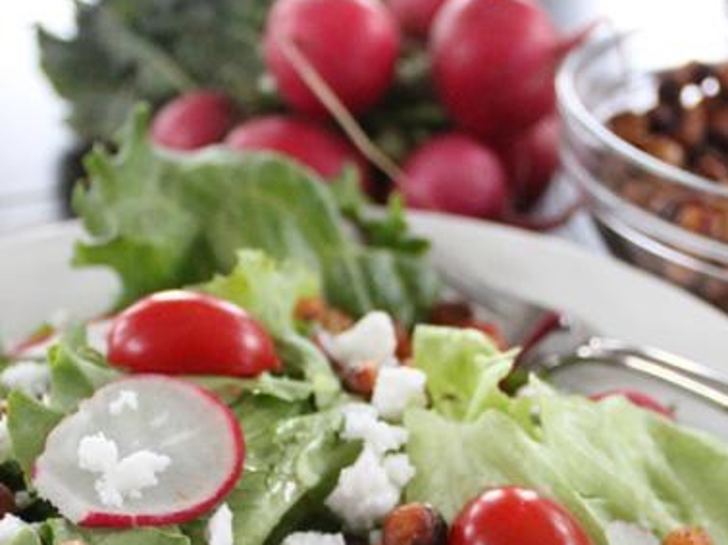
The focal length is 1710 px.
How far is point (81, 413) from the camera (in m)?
0.25
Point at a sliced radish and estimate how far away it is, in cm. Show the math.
Location: (141, 455)
Endpoints: (33, 480), (241, 432)
Span in the image = √((241 - 33)² + (480 - 432)²) = 213 px
True span ≈ 3.1 cm
Depth = focal length × true span / span in the image = 1710 × 3.1 / 213 = 24.9 cm
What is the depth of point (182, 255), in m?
0.32
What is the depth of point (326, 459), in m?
0.27
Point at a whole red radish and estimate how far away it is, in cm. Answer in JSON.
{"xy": [495, 58], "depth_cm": 36.7}
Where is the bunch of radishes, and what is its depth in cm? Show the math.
Location: (363, 66)
Endpoints: (155, 116), (551, 81)
Span in the image = √((551 - 155)² + (116 - 81)²) = 398 px
True span ≈ 8.7 cm
Depth = focal length × true span / span in the image = 1710 × 8.7 / 398 = 37.4 cm
